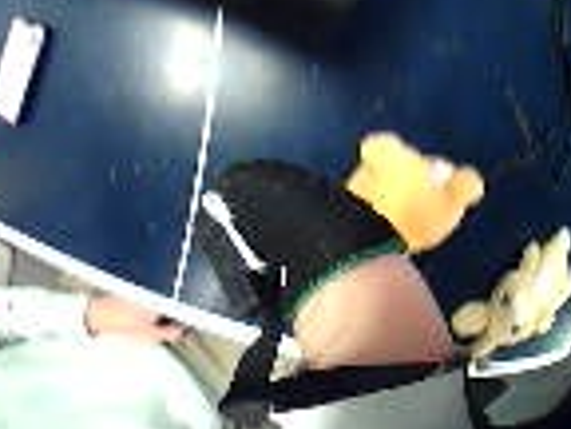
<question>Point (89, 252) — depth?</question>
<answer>roughly 36.2 cm</answer>
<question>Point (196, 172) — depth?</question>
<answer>roughly 32.5 cm</answer>
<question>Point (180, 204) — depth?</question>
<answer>roughly 33.6 cm</answer>
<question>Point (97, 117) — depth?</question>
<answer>roughly 30.3 cm</answer>
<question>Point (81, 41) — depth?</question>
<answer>roughly 27.1 cm</answer>
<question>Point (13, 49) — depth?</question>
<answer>roughly 24.7 cm</answer>
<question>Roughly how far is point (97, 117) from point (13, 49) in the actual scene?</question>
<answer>roughly 16.3 cm</answer>
